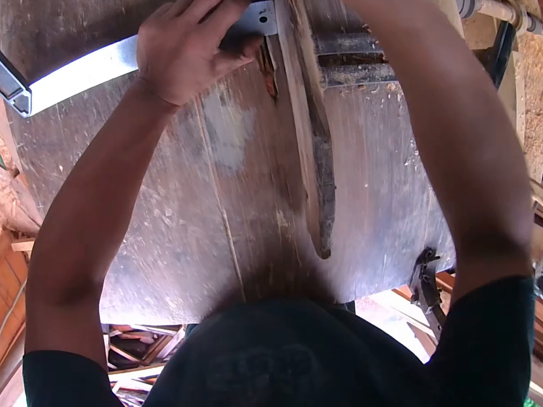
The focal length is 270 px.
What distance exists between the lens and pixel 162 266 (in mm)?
360

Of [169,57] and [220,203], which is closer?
[169,57]

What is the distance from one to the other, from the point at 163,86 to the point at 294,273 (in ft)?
0.978

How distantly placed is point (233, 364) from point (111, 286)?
25.8 centimetres

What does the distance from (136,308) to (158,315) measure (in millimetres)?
40

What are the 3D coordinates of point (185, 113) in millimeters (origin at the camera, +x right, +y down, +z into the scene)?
(-94, -101, 280)

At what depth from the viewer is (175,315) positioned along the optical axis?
16.02 inches

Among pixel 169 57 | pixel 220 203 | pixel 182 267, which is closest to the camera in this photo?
pixel 169 57

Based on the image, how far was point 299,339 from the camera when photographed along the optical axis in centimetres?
25.9

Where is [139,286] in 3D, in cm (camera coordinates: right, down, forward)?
(-19.9, 13.3, 37.4)

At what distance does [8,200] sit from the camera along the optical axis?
117.0cm

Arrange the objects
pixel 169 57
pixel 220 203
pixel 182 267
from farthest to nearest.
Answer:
pixel 182 267, pixel 220 203, pixel 169 57

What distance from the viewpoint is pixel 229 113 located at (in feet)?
0.944

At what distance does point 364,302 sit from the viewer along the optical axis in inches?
70.35

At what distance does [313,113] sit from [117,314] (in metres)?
0.451

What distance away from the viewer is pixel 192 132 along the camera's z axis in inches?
11.47

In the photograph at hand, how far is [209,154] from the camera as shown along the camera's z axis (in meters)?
0.303

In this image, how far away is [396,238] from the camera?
384mm

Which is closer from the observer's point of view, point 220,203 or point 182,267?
point 220,203

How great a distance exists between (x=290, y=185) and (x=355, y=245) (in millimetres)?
136

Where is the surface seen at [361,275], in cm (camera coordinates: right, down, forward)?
(14.4, 11.2, 40.3)

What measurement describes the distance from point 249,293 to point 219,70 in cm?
30.7
